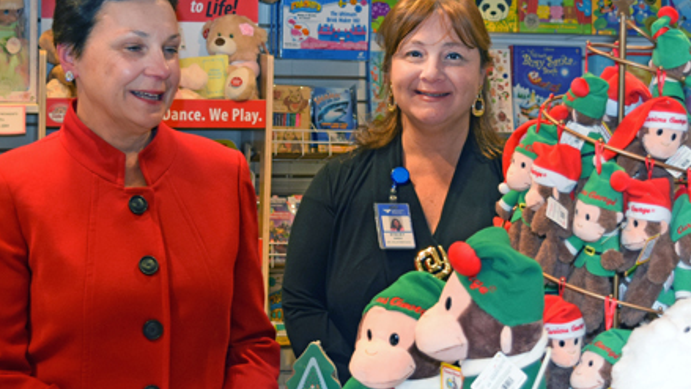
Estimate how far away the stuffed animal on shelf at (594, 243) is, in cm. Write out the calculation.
Edge pixels: (611, 160), (587, 334)
Real size ≈ 30.0 cm
Size in the image = √((611 − 587)² + (334 − 160)²) = 176 px
Focal length ≈ 870 px
Depth = focal length × real size / size in the image = 870 × 30.0 / 176 = 148.3 cm
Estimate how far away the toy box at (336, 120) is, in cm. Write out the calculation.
Edge pixels: (334, 87), (334, 153)
Real size ≈ 26.1 cm
Size in the image = 153 − 87 = 66 px
Depth = focal length × real size / size in the image = 870 × 26.1 / 66 = 344.0 cm
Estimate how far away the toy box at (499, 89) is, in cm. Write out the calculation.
Edge pixels: (499, 47), (503, 134)
Real size ≈ 37.3 cm
Size in the image = √((503 − 499)² + (134 − 47)²) = 87 px
Depth = focal length × real size / size in the image = 870 × 37.3 / 87 = 373.0 cm
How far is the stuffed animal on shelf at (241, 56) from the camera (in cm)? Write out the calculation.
Edge pixels: (234, 14), (234, 100)
Real size ≈ 31.5 cm
Size in the image = 100 − 14 = 86 px
Depth = focal length × real size / size in the image = 870 × 31.5 / 86 = 318.7 cm
